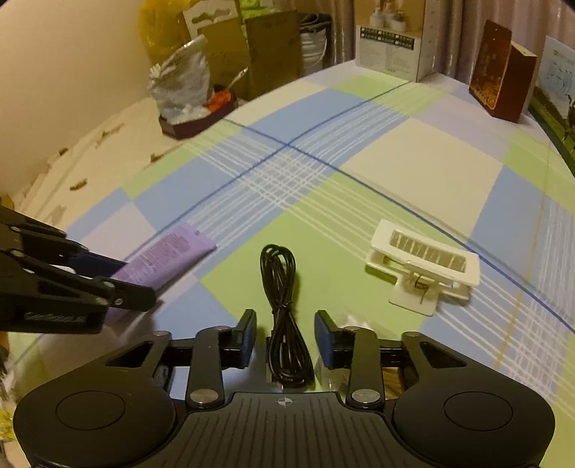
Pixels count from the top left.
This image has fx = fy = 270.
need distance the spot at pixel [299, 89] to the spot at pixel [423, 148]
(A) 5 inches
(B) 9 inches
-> B
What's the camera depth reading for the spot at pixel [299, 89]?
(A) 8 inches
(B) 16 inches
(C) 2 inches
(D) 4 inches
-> B
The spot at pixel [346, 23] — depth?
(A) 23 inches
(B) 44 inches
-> B
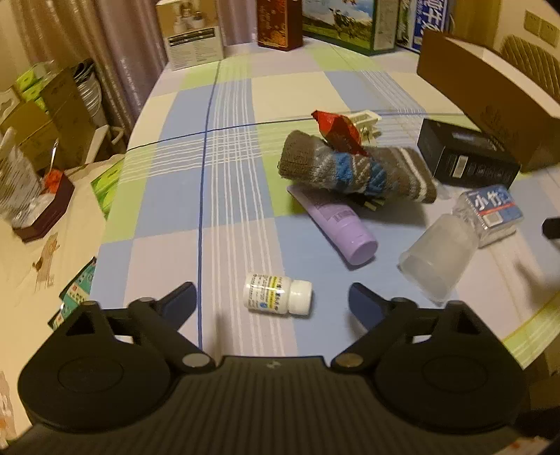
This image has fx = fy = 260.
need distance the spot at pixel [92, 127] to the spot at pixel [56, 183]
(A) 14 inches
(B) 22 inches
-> B
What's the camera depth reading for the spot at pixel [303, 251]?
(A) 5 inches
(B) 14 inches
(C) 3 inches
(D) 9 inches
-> D
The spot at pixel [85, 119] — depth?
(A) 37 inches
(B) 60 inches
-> A
